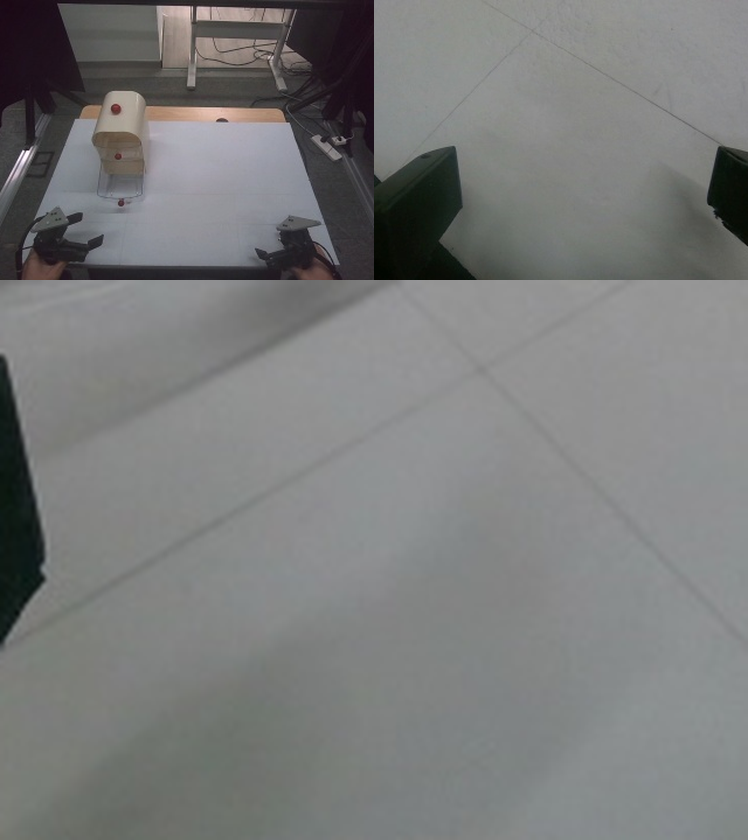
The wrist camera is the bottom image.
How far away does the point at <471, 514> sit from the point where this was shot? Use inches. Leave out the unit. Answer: 6.7
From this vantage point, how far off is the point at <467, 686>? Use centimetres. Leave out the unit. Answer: 15.4
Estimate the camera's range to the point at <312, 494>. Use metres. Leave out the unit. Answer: 0.166
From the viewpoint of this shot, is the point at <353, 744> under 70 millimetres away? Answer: No.
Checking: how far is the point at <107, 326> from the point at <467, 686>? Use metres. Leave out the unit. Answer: 0.099
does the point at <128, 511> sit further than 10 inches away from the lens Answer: No.
